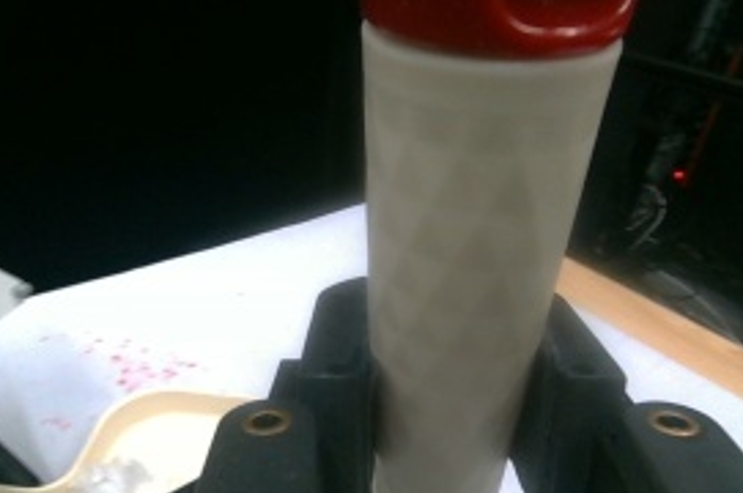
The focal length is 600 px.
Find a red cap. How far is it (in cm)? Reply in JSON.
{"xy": [516, 20], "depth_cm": 5.1}
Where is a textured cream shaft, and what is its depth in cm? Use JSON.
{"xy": [481, 127], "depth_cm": 5.7}
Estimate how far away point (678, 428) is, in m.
0.07
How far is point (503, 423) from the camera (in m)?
0.09
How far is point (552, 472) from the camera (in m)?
0.08
